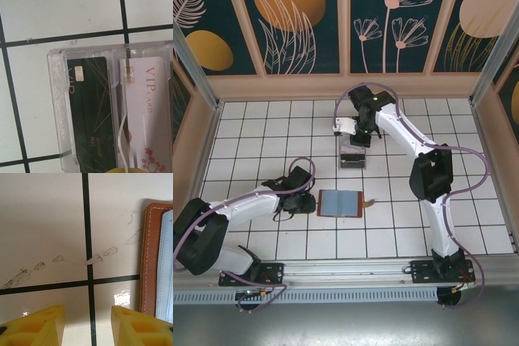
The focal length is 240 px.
Compute the depth of the point at (147, 161) in camera coordinates.
Answer: Maybe 16.4 cm.
Distance of the point at (170, 159) from the lens?
Answer: Roughly 15.4 cm from the viewpoint.
Would the point at (30, 75) be more than 40 cm from the camera in this shot? Answer yes or no.
Answer: No
Depth order question: does the point at (150, 22) come after the point at (67, 120) going away from the camera? Answer yes or no.
Answer: Yes
